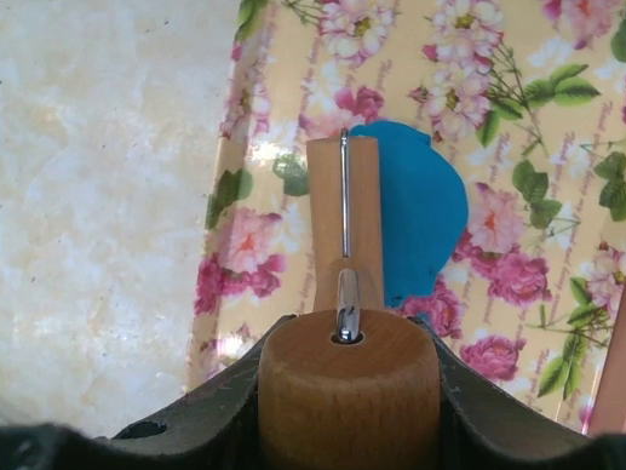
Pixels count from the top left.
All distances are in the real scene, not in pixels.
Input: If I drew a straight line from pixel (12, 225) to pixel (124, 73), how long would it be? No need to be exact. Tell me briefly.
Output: Between pixel (12, 225) and pixel (124, 73), the distance is 9 cm.
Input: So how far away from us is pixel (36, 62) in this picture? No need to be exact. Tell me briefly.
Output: The range from the camera to pixel (36, 62) is 26 cm.
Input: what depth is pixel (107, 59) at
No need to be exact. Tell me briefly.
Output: The scene depth at pixel (107, 59) is 26 cm.
